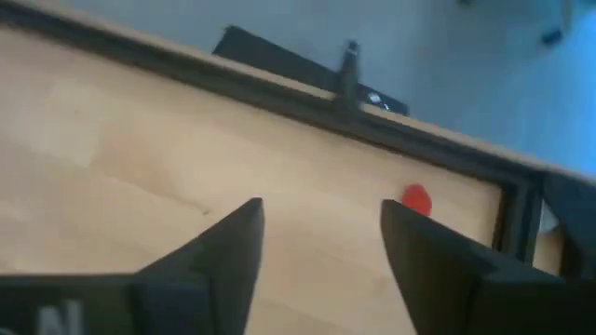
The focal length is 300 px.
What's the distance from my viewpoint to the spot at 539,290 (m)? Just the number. 0.046
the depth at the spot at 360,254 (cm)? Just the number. 24.6
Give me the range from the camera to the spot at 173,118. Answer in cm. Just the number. 27.0
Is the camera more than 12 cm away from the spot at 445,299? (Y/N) N.
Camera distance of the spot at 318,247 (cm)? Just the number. 24.6
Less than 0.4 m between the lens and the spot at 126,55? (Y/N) Y.
